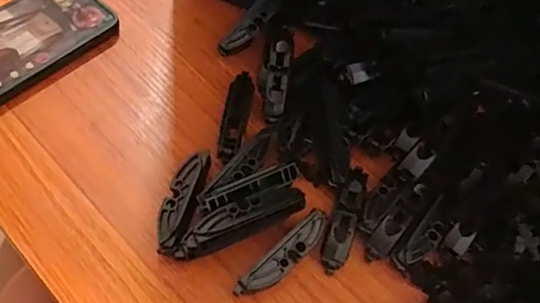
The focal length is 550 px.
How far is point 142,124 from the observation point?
0.423 meters

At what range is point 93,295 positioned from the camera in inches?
13.41

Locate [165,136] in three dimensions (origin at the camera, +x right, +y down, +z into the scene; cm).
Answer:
(-8.0, -1.1, 41.9)

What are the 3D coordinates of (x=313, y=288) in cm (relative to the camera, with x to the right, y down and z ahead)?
(2.9, 9.0, 36.0)

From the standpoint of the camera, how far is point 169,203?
1.209 feet

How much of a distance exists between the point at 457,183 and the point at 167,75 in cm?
24.1

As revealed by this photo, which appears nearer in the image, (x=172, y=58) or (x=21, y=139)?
(x=21, y=139)

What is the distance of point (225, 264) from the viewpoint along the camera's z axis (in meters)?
0.363

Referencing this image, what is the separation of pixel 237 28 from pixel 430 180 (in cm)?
20.4

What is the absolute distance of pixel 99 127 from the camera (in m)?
0.418

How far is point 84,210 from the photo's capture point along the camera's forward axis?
380mm

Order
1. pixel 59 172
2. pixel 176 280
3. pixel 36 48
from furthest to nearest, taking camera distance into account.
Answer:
pixel 36 48 > pixel 59 172 > pixel 176 280

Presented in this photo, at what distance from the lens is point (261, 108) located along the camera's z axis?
0.428m

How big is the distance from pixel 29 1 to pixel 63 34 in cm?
4.9

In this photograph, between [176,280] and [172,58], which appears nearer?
[176,280]

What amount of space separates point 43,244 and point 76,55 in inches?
6.39

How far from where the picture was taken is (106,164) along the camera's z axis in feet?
1.318

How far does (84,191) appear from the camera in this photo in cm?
39.1

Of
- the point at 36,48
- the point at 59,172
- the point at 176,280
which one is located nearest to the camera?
the point at 176,280

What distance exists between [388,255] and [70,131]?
0.820 feet

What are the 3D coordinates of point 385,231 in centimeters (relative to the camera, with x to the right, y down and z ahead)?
(7.8, 5.4, 37.0)

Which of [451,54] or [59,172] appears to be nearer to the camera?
[59,172]

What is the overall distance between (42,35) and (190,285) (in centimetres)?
24.5
